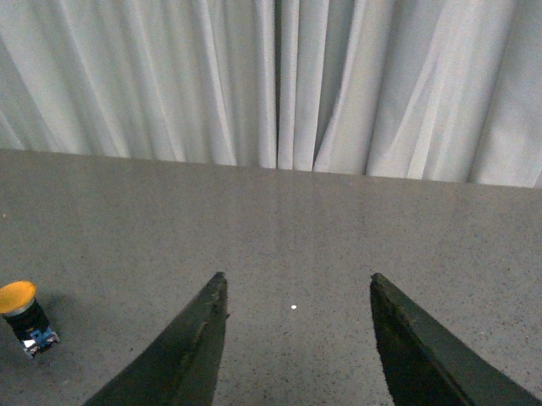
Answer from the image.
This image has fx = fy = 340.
From where the picture was taken, the spot at pixel (326, 205) is about 22 in away.
In camera coordinates, the spot at pixel (461, 117) has a depth of 22 in.
The extra depth of the spot at pixel (112, 76) over the spot at pixel (157, 304) is 12 in.
Relative to the camera, the spot at pixel (465, 226) sits at a depth of 20 in.
